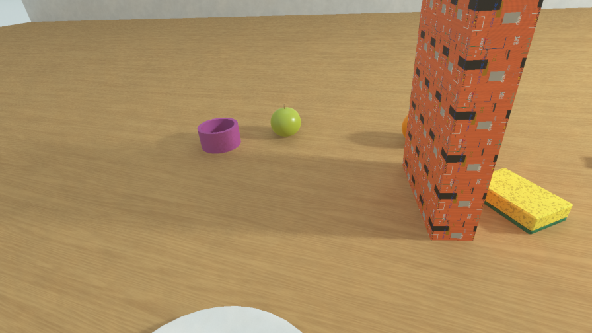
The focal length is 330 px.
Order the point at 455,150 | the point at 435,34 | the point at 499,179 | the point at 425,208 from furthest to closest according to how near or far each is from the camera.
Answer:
the point at 499,179
the point at 425,208
the point at 435,34
the point at 455,150

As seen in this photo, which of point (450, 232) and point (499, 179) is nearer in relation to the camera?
point (450, 232)

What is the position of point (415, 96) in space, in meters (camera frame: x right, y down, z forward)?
(0.194, -0.113, 0.529)

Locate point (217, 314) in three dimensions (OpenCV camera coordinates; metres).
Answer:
(-0.088, 0.167, 0.367)

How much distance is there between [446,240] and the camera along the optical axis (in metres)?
0.460

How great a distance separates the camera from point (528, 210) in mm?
458

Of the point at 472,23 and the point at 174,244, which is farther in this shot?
the point at 174,244

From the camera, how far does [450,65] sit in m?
0.376

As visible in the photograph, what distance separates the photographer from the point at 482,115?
362 mm

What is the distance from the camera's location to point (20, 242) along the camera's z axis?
51.8 centimetres

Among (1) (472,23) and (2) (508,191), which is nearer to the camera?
(1) (472,23)

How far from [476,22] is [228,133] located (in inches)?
20.43

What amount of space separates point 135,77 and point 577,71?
5.224ft

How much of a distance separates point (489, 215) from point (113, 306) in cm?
53.8

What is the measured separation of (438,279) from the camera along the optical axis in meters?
0.406

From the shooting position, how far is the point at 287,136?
2.512ft

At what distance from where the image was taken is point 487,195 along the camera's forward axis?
510 millimetres

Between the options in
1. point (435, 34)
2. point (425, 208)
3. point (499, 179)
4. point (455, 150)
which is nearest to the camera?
point (455, 150)

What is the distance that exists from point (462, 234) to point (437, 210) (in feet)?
0.190

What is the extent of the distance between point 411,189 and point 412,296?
0.721ft

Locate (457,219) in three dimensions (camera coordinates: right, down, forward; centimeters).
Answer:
(21.7, 7.1, 43.9)

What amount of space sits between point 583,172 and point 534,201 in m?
0.196

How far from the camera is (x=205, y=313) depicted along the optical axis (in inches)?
14.52
